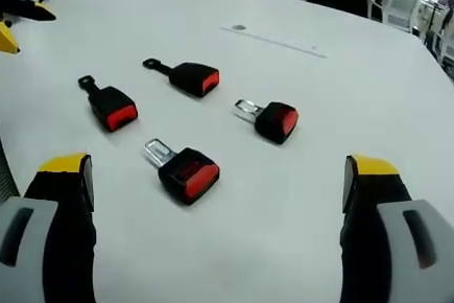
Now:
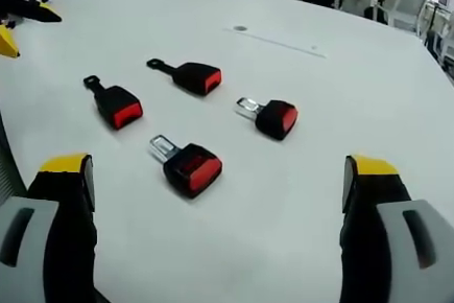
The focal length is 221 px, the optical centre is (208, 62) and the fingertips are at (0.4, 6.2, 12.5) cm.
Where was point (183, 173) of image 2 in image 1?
[178, 180]
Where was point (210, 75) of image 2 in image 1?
[207, 76]
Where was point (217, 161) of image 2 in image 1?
[214, 167]
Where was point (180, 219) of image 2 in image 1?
[177, 224]
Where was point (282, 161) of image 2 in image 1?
[281, 165]
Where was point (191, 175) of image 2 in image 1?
[187, 181]
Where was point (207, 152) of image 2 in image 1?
[203, 157]
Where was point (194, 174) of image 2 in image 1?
[190, 180]
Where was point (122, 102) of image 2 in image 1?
[117, 104]
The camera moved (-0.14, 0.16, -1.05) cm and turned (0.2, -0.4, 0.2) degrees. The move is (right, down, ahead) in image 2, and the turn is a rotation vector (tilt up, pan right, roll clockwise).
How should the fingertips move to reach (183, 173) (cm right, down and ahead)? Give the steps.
In image 1: (178, 180)
Lens distortion: too large to triangulate
Depth by eye ≈ 19.7 cm
Right of the camera ≈ -2.5 cm
Down from the camera ≈ 11.0 cm
Offset = (right, down, depth) - fingertips = (-2.5, 11.0, 19.7) - (0.4, 6.2, 12.5) = (-2.9, 4.8, 7.2) cm
Would closing now pinch that exact spot? no
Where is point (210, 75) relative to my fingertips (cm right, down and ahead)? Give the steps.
In image 1: (207, 76)
Lens distortion: small
Without the rotation = (207, 76) rotated by (-0.2, 0.4, -0.2) degrees = (209, 77)
Shift in y = 77 - 75 = 2 px, too small to triangulate
Depth by eye ≈ 35.7 cm
Right of the camera ≈ 0.2 cm
Down from the camera ≈ 2.2 cm
Offset = (right, down, depth) - fingertips = (0.2, 2.2, 35.7) - (0.4, 6.2, 12.5) = (-0.2, -4.0, 23.2) cm
Would closing now pinch that exact spot? no
